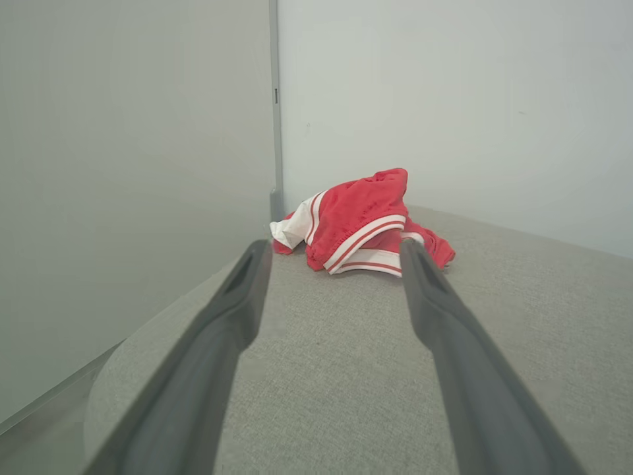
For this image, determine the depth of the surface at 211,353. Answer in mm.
~71 mm
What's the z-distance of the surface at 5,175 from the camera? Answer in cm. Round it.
~48 cm
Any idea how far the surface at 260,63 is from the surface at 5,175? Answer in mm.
~562 mm
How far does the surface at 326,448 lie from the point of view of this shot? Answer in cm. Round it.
~22 cm
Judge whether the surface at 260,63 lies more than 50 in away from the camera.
no
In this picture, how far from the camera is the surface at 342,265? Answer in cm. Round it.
~37 cm
